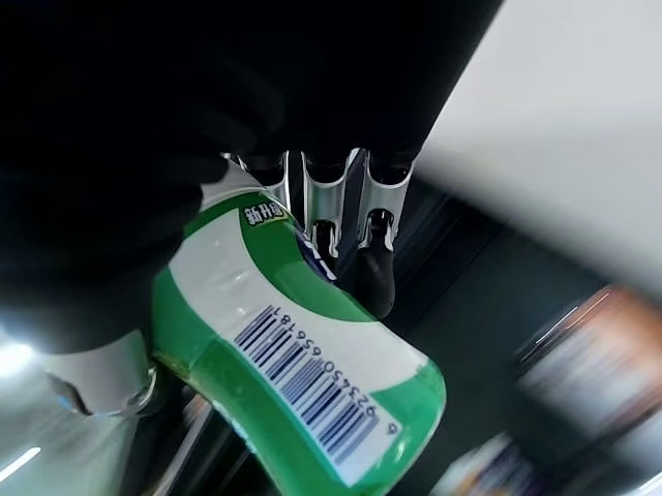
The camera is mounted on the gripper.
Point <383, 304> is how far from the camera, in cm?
about 10.8 centimeters

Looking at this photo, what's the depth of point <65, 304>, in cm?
about 6.0 centimeters

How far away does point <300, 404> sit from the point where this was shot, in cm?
about 6.8 centimeters

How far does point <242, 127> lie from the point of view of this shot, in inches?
about 2.5 inches

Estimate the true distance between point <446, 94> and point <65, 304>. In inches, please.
about 3.7 inches

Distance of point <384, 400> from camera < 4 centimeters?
no

